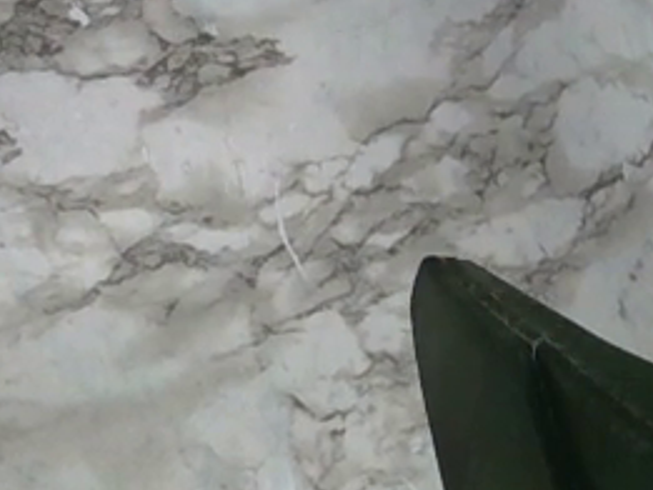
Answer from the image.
Input: I'm wondering how far pixel column 36, row 366 is from pixel column 216, row 68. Give it in centimeters.
Output: 13.4cm.
Input: ok so pixel column 36, row 366 and pixel column 389, row 168, which one is further away from the camera in this shot
Output: Pixel column 389, row 168.
Input: For my depth test, please say which of pixel column 584, row 88 and pixel column 349, row 281 is the farther object.
Output: Pixel column 584, row 88.
Input: What's the camera depth reading for pixel column 216, row 68 in centimeters?
Output: 41.7cm.
Input: Depth to pixel column 391, row 331, please. Give it in centimeters.
Output: 45.2cm.
